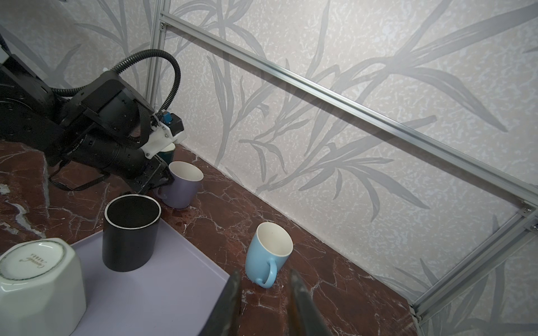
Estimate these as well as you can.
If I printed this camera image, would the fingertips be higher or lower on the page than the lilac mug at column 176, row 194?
lower

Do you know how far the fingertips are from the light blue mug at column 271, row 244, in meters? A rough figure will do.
~0.36m

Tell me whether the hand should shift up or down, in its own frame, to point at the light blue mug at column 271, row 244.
down

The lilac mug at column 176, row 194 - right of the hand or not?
no

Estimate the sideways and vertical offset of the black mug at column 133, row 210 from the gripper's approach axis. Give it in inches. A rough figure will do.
9in to the left / 5in down

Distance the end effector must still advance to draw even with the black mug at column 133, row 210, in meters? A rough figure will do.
~0.21m

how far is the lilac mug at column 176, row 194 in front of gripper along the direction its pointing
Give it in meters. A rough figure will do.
~0.33m

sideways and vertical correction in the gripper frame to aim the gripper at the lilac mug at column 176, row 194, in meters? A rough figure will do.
0.22m to the left / 0.17m down

